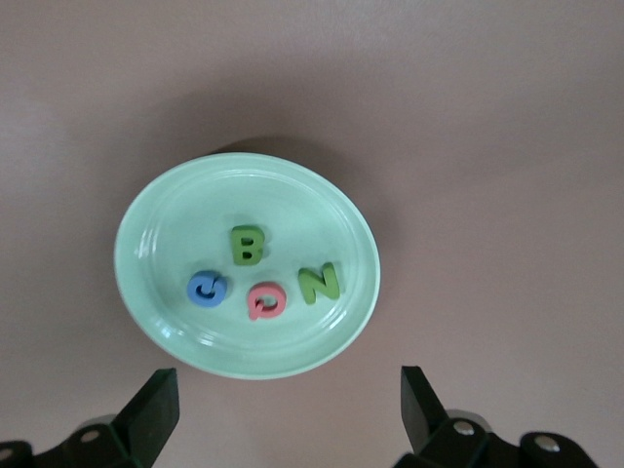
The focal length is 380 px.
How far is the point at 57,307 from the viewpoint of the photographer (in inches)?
12.84

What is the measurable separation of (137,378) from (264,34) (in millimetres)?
326

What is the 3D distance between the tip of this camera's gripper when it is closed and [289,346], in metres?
0.17

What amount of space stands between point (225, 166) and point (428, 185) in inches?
5.80

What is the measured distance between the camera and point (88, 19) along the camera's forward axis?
0.23 m

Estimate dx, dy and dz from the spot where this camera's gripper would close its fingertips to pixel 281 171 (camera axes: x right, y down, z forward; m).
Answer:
(-0.012, -0.104, 0.098)

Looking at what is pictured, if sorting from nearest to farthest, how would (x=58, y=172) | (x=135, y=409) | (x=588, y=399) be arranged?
(x=135, y=409) → (x=58, y=172) → (x=588, y=399)

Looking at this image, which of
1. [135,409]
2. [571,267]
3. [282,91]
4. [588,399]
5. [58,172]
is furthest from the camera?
[588,399]

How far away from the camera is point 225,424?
0.39 meters

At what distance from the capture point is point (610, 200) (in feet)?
0.93

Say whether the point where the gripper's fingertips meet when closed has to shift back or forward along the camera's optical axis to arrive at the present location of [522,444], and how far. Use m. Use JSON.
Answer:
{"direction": "back", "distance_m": 0.068}

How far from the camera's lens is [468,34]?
23.6cm

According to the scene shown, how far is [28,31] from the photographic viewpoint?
0.23 m

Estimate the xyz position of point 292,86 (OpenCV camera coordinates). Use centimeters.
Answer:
(-1.5, -9.9, 24.9)

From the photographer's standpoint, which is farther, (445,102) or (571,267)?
(571,267)

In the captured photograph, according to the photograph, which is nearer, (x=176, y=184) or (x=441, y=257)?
(x=176, y=184)

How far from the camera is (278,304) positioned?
0.31 meters

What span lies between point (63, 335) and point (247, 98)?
0.27 meters

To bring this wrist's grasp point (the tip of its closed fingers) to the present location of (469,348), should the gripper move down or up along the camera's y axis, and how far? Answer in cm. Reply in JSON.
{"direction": "down", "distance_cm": 4.5}

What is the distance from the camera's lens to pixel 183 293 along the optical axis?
316mm

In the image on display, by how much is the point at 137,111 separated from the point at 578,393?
47.1 centimetres

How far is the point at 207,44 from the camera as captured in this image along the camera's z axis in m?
0.24

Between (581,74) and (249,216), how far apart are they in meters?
0.25

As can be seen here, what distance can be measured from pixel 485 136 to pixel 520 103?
30 millimetres

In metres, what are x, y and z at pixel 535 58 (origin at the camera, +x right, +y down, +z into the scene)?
(0.144, -0.115, 0.242)

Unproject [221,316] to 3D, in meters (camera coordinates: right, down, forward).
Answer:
(-0.080, 0.070, 0.325)

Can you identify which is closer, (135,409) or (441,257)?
(135,409)
